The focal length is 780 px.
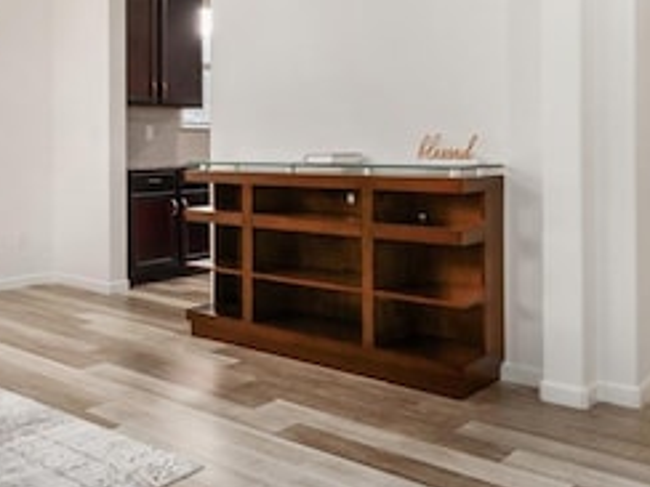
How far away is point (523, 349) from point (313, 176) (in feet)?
4.02

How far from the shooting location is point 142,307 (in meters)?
5.04

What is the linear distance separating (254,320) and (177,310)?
3.33ft

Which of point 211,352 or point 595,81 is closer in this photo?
point 595,81

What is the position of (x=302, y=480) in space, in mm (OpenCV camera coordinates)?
(-83, 726, 2537)

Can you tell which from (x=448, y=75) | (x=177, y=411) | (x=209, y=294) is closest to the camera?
(x=177, y=411)

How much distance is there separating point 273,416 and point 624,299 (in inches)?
58.2

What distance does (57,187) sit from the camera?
229 inches

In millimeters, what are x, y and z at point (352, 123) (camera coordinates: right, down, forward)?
(136, -647, 4140)

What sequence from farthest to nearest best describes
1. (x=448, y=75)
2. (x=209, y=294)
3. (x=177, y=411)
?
(x=209, y=294), (x=448, y=75), (x=177, y=411)

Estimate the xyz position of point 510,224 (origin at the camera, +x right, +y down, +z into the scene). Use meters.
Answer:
(0.81, -0.10, 3.61)

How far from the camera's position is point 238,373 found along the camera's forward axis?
3664mm

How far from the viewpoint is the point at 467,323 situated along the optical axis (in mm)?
3799

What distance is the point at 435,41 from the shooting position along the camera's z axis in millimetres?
3763

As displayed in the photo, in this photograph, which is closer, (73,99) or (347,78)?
(347,78)

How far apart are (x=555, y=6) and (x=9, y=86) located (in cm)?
399

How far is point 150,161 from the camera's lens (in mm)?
6218

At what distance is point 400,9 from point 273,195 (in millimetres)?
1171

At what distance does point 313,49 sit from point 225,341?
5.45 feet

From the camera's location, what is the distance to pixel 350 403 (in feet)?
10.8

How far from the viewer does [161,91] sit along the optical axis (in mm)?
5990

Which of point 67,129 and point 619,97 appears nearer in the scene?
point 619,97

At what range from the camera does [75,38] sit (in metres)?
5.54
